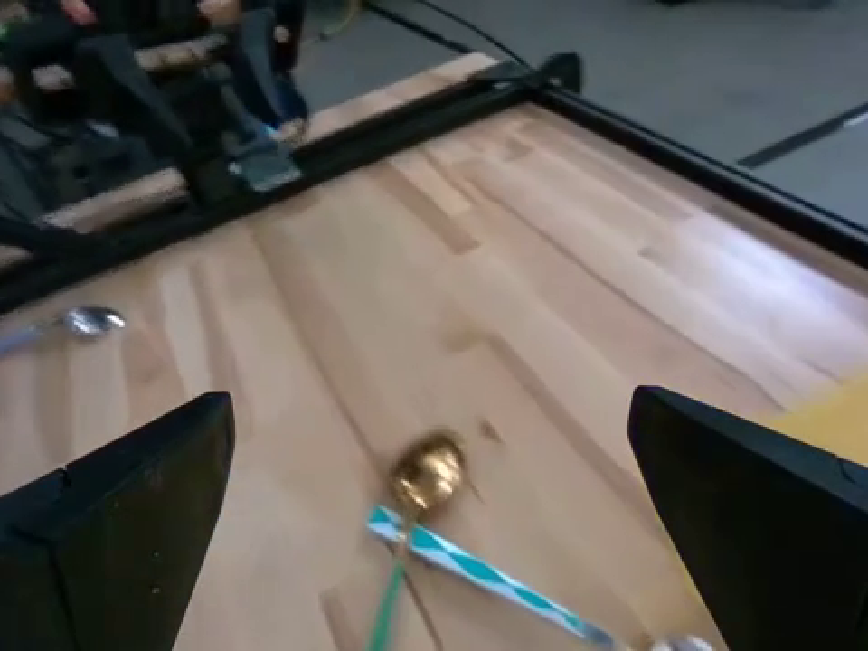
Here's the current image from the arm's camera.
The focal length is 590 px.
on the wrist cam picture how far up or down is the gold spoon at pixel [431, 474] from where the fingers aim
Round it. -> down by 15 centimetres
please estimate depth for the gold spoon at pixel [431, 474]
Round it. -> about 34 centimetres
